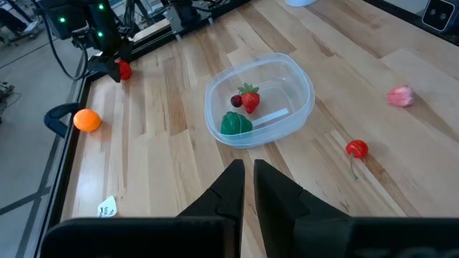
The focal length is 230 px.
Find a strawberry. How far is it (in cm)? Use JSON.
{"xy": [247, 92], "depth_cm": 41.1}
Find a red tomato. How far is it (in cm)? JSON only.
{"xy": [357, 147], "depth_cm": 29.1}
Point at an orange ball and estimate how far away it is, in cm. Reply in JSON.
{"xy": [87, 119], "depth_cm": 51.8}
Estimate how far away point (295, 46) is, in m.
0.48
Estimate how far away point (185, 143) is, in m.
0.42
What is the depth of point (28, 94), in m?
3.08
